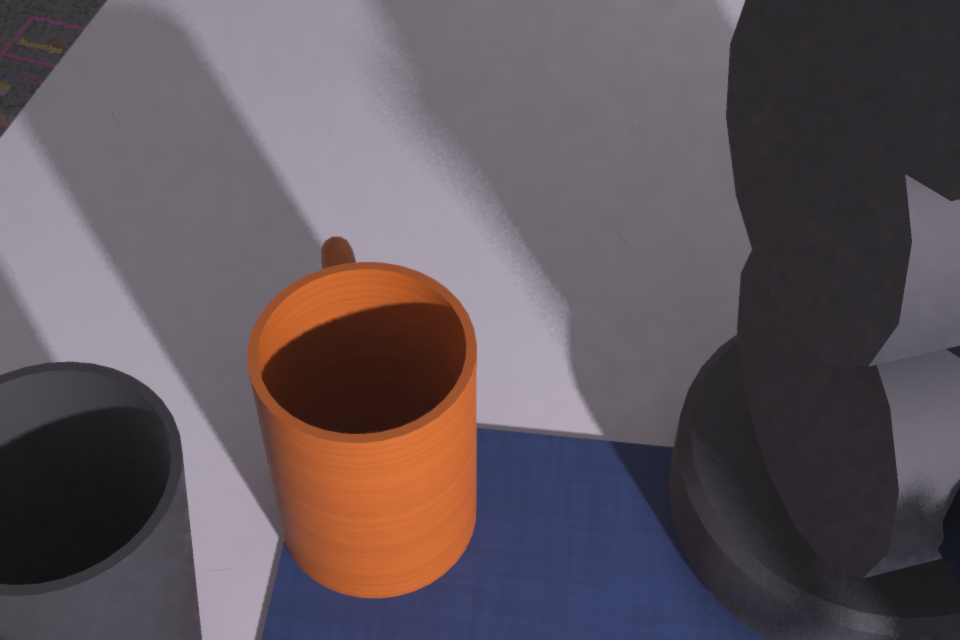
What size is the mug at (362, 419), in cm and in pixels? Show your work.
True size ~ 11.1 cm
Opposite edges: (362, 262), (362, 597)
Size in the image = 597 - 262 = 335 px
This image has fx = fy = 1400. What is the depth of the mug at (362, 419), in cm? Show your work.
Depth = focal length * true size / size in the image = 1400 * 11.1 / 335 = 46.4 cm
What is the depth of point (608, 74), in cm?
62.0
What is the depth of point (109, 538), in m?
0.438
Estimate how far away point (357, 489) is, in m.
0.405
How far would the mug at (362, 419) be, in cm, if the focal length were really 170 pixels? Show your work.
Depth = focal length * true size / size in the image = 170 * 11.1 / 335 = 5.6 cm
